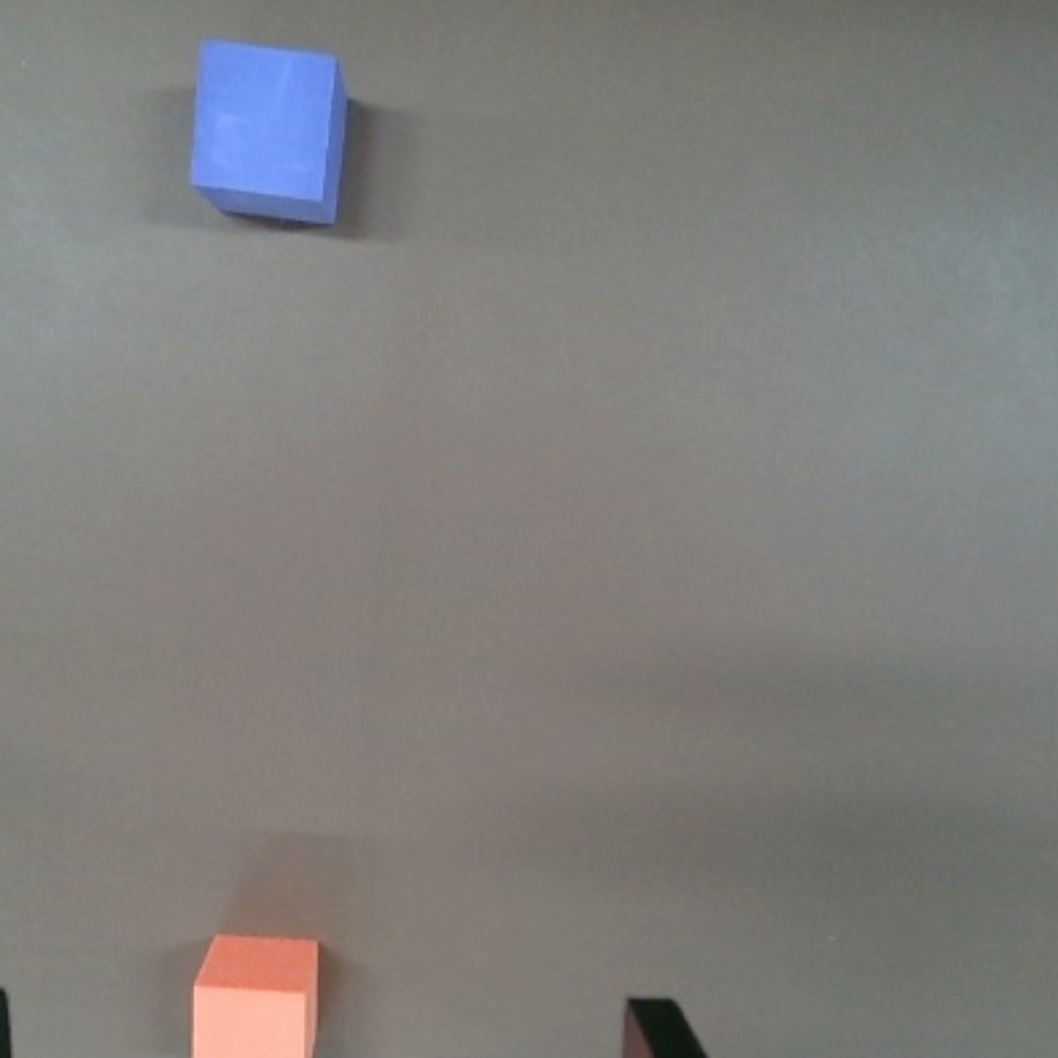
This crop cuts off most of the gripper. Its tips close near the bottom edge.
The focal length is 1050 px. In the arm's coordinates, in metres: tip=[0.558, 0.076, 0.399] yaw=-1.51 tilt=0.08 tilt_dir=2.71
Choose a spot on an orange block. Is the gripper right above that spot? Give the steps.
Orange block: at (254, 1002)
Going straight down, the gripper lands at: (395, 609)
Gap right in the image: about -0.075 m
Gap up in the image: about -0.202 m
Image right, in the arm's axes = (cos(yaw), sin(yaw)) = (cos(-1.51), sin(-1.51)) = (0.061, -0.998)
Image up, in the arm's axes = (-sin(yaw), cos(yaw)) = (0.998, 0.061)
Move = gap right * image right + gap up * image up = -0.075 * (0.061, -0.998) + (-0.202) * (0.998, 0.061) = (-0.206, 0.063) m
Goal = tip + move = (0.558, 0.076) + (-0.206, 0.063) = (0.352, 0.139) m
Distance to move = sqrt((-0.206)^2 + 0.063^2) = 0.215 m
Lined up (within 0.02 m)? 0.215 >= 0.02, so no
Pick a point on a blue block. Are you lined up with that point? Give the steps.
Blue block: at (270, 106)
Going straight down, the gripper lands at: (395, 609)
Gap right in the image: about -0.050 m
Gap up in the image: about 0.232 m
Image right, in the arm's axes = (cos(yaw), sin(yaw)) = (cos(-1.51), sin(-1.51)) = (0.061, -0.998)
Image up, in the arm's axes = (-sin(yaw), cos(yaw)) = (0.998, 0.061)
Move = gap right * image right + gap up * image up = -0.050 * (0.061, -0.998) + 0.232 * (0.998, 0.061) = (0.228, 0.064) m
Goal = tip + move = (0.558, 0.076) + (0.228, 0.064) = (0.786, 0.140) m
Distance to move = sqrt(0.228^2 + 0.064^2) = 0.237 m
Lined up (within 0.02 m)? 0.237 >= 0.02, so no
